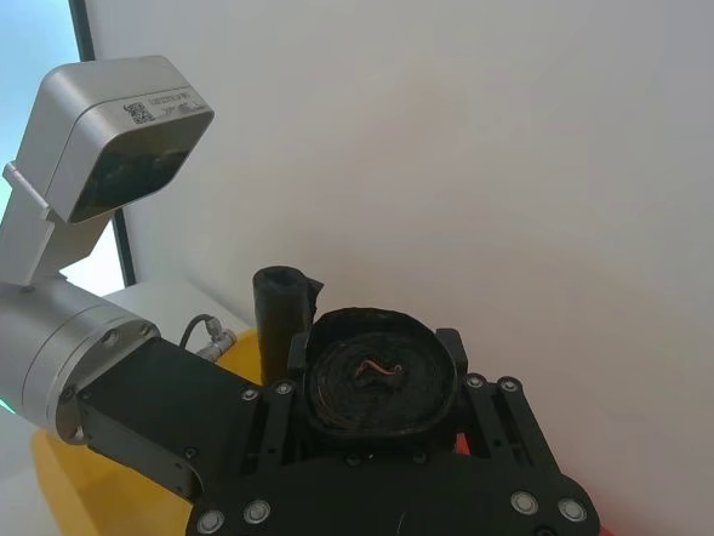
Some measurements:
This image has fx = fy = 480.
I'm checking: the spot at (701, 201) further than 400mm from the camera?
no
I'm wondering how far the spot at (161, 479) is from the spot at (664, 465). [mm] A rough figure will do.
The estimated distance from the spot at (161, 479) to the spot at (664, 465) is 286mm.
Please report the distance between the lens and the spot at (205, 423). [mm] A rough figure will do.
The camera depth at the spot at (205, 423) is 156mm.
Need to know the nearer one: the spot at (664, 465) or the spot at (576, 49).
Comparing the spot at (664, 465) and the spot at (576, 49), the smaller distance from the camera belongs to the spot at (576, 49).
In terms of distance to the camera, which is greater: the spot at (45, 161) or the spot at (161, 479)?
From the camera's viewpoint, the farther of the spot at (45, 161) and the spot at (161, 479) is the spot at (161, 479).
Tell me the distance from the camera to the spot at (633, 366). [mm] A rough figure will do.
The photo places the spot at (633, 366) at a depth of 282mm.
